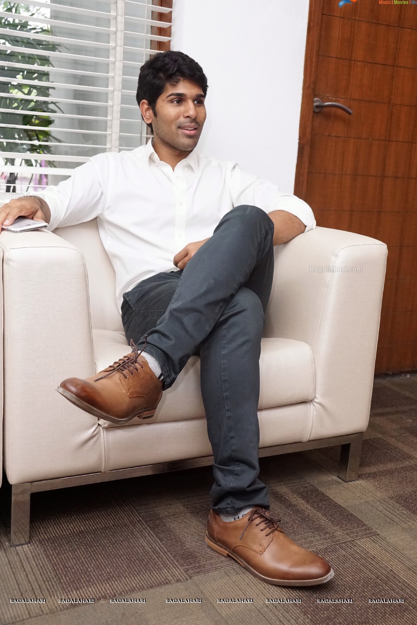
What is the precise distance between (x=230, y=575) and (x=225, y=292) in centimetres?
63

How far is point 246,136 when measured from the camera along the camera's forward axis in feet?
7.76

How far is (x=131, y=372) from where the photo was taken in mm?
1279

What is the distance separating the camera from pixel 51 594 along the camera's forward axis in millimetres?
1244

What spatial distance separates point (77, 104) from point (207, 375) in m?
1.29

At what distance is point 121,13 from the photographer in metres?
2.07

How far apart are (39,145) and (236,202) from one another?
0.75 meters

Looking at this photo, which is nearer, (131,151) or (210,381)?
(210,381)

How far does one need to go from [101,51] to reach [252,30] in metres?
0.57

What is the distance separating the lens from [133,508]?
1602mm

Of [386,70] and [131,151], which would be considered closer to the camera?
[131,151]

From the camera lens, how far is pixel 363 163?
8.80 ft

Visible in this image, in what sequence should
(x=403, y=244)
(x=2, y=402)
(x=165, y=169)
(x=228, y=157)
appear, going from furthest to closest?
(x=403, y=244) → (x=228, y=157) → (x=165, y=169) → (x=2, y=402)

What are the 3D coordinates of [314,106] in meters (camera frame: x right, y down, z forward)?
(0.43, -0.84, 2.49)

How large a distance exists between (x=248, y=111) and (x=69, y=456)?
1.53 m

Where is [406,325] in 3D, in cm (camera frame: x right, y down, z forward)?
(96, 6, 297)

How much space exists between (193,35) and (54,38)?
0.49m

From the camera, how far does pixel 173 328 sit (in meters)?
1.35

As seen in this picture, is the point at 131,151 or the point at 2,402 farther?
the point at 131,151

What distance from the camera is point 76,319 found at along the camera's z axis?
1.36 metres

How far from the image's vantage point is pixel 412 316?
9.78 feet

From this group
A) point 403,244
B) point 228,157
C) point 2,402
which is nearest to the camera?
point 2,402

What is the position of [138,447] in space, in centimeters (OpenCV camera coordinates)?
(-17, 33, 147)
